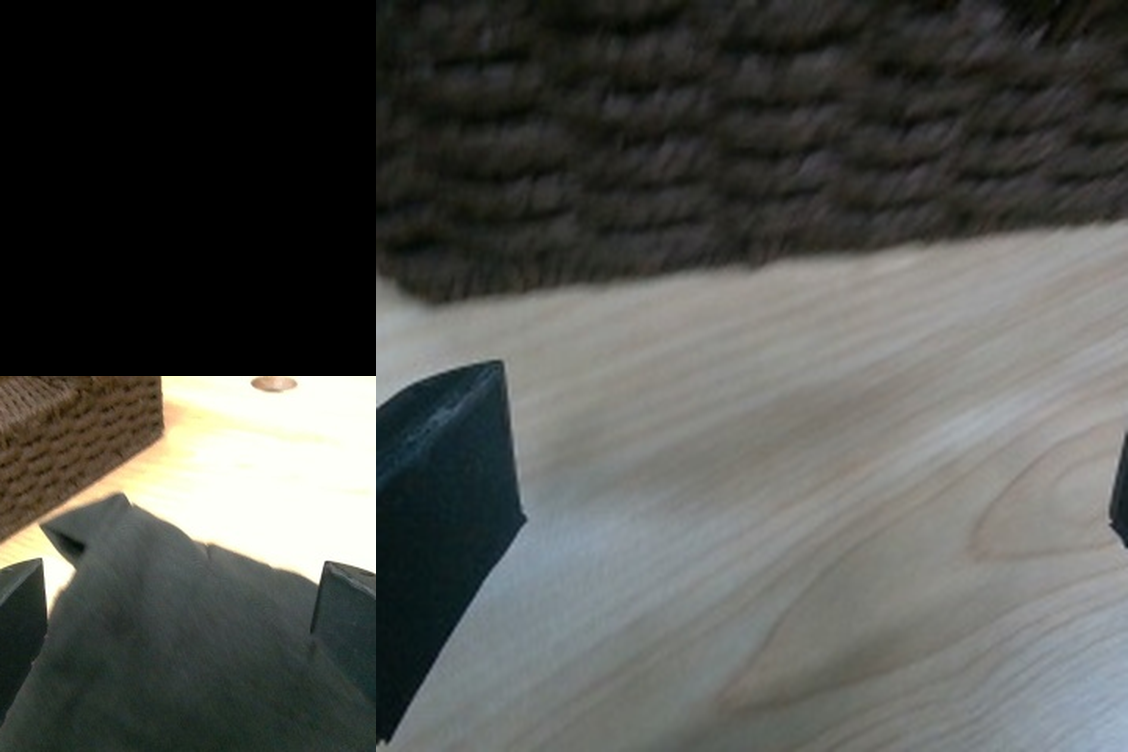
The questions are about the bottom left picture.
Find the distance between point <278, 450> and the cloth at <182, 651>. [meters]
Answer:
~0.229 meters
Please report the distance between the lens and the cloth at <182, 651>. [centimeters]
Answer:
~12.7 centimeters
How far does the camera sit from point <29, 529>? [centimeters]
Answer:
~23.2 centimeters
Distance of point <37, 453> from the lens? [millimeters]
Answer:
~212 millimeters
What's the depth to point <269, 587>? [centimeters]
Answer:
~15.1 centimeters
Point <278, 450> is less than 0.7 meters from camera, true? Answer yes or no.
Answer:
yes
